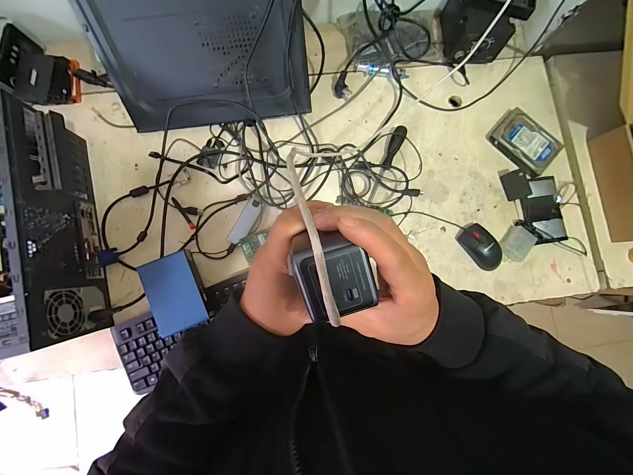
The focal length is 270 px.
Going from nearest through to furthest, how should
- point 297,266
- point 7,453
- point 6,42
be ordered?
point 297,266, point 6,42, point 7,453

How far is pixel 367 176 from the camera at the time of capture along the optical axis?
2.014ft

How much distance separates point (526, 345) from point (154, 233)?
0.62 meters

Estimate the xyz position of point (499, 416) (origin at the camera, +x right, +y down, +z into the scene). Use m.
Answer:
(0.144, 0.141, 0.215)

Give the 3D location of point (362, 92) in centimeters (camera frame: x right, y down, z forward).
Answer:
(10.7, -33.8, 63.7)

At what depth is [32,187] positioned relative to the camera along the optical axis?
0.44 meters

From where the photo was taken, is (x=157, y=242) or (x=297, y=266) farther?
(x=157, y=242)

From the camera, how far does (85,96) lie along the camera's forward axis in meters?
0.60

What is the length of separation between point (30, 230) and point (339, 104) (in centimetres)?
61.4

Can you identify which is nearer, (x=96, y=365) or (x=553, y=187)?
(x=96, y=365)

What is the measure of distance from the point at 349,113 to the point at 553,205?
0.51 metres

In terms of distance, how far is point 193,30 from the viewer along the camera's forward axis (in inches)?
19.34

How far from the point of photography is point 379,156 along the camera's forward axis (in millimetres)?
627

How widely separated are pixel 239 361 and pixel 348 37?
0.72m

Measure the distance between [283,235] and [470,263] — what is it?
0.55 meters

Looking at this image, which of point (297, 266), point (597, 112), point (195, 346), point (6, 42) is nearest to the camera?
point (297, 266)

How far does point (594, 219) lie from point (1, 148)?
1151 millimetres

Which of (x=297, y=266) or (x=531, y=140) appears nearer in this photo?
(x=297, y=266)

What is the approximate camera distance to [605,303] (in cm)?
131.5

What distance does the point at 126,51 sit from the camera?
50.3cm

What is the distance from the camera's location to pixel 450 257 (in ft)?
2.03

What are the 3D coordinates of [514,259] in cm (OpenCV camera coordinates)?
(44.6, 5.0, 61.3)

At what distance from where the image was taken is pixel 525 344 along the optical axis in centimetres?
23.7
